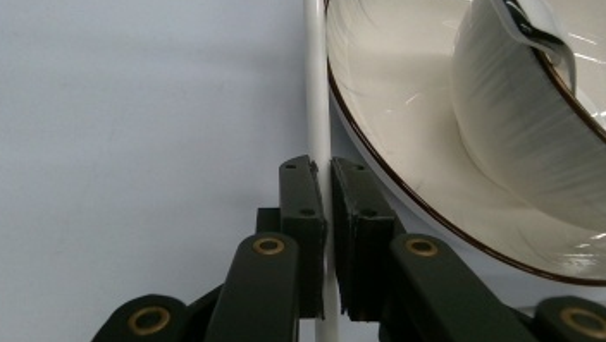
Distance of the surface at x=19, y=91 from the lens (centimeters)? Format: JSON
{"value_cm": 13.7}

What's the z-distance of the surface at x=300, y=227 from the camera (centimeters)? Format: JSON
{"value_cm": 7.8}

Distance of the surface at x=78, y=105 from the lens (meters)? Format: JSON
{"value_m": 0.141}

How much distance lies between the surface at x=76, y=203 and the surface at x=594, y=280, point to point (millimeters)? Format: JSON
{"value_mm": 179}

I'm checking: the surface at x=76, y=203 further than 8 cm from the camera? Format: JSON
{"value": true}

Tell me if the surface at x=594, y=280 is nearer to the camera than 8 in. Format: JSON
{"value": true}

